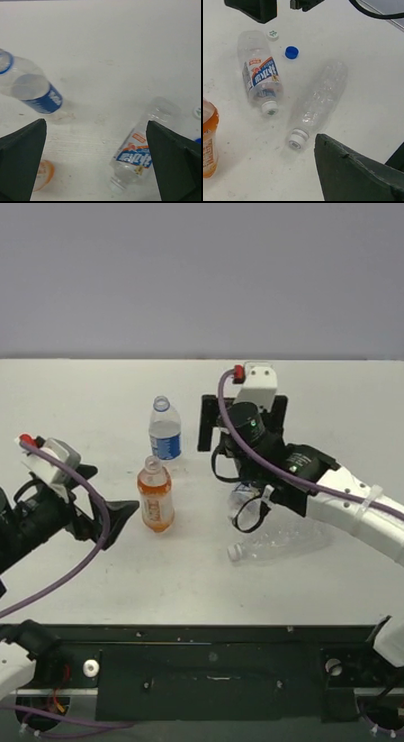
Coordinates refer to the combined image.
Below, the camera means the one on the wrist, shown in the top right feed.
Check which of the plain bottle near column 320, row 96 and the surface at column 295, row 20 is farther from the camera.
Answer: The surface at column 295, row 20
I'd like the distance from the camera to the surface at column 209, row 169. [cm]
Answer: 40.4 cm
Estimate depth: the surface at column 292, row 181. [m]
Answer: 0.474 m
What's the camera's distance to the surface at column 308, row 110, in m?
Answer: 0.541 m
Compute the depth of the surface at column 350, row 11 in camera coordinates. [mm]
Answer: 792 mm
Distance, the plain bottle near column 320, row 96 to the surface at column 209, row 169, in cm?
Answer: 27.3 cm
